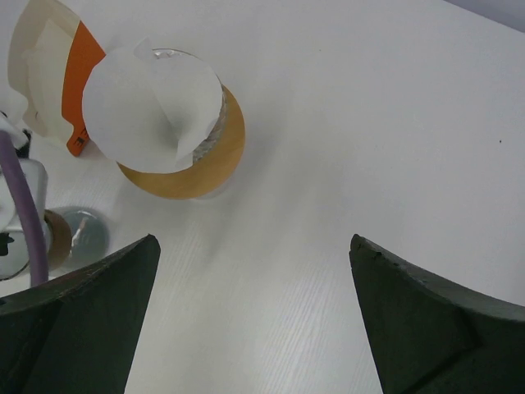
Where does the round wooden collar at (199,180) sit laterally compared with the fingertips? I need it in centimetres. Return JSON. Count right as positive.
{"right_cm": -5.1}
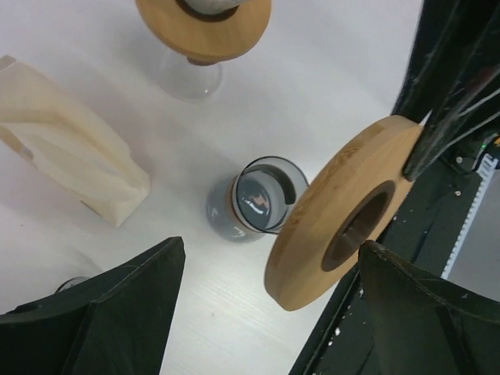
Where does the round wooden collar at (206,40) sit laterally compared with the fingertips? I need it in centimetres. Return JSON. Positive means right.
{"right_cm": -5.4}
